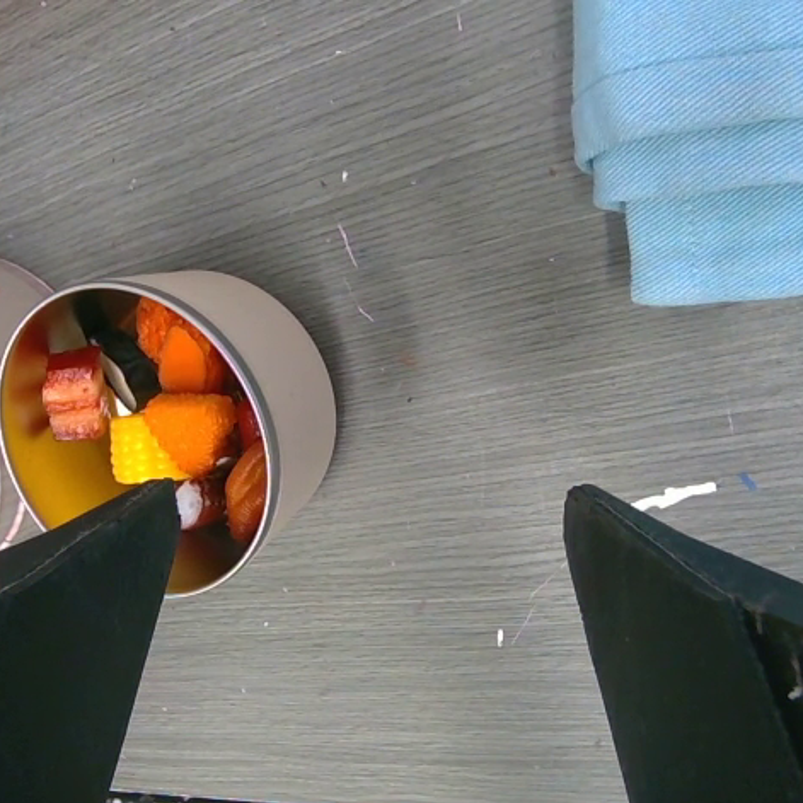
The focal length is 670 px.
Question: Find: distance between gripper tips and the food at [74, 391].
Answer: 14.9cm

Question: Find: distance between gripper tips and the orange chunk at [191, 427].
Answer: 11.2cm

